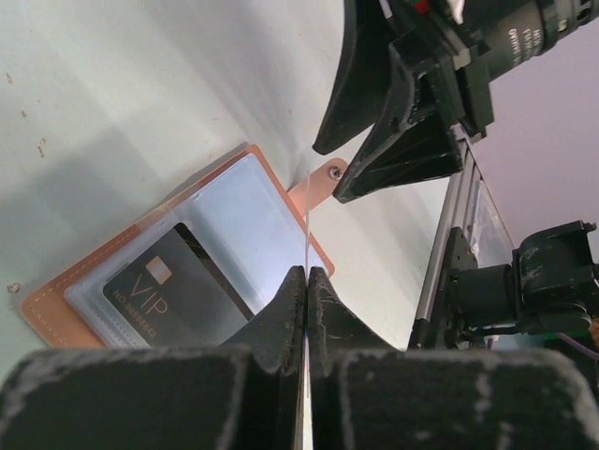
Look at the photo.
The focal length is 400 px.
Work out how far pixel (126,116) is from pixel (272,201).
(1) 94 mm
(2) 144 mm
(1)
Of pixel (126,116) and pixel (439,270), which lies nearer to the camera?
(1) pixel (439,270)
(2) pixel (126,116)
(2)
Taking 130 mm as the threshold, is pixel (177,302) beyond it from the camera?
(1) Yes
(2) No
(1)
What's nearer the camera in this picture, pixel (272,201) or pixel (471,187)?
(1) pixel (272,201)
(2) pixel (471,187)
(1)
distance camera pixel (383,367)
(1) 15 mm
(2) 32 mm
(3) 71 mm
(2)
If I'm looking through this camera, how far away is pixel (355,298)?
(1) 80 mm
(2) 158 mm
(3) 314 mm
(3)
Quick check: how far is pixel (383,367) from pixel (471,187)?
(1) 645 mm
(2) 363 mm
(1)
